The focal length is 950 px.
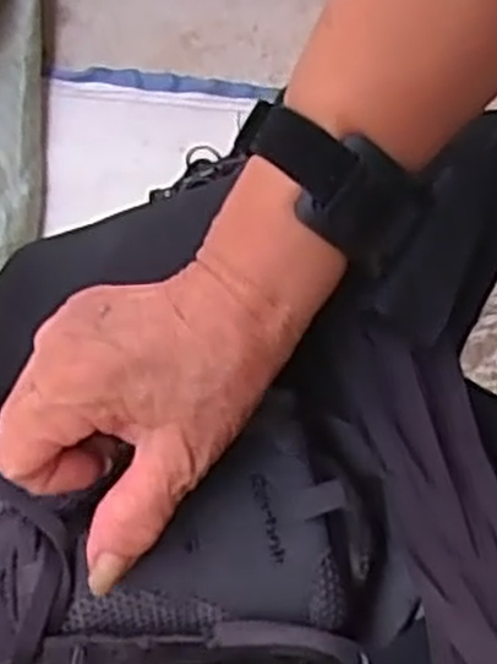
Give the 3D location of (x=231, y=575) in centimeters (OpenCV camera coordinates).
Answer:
(-0.6, 8.9, 36.4)

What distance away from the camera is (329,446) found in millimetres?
417

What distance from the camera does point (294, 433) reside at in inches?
15.39

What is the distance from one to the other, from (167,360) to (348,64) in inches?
4.60

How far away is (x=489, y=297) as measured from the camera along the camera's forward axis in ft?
1.27

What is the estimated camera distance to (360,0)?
30.2 centimetres

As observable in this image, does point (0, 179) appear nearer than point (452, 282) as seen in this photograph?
No

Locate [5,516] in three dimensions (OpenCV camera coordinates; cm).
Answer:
(-9.8, 7.3, 39.2)

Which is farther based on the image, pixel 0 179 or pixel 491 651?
pixel 0 179

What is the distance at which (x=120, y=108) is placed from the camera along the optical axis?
88.3 cm

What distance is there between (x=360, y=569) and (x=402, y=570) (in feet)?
0.07

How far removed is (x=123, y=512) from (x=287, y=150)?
0.14 m

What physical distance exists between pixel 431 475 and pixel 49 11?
73.3 cm

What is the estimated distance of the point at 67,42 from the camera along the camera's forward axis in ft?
2.98

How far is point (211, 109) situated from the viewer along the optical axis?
88.0cm

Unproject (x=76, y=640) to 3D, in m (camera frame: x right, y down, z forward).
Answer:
(-0.062, 0.110, 0.356)

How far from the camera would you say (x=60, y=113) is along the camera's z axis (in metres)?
0.87

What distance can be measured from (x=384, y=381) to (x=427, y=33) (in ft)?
0.48

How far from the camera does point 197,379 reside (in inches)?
12.91

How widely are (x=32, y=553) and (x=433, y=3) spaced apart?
24.5 centimetres
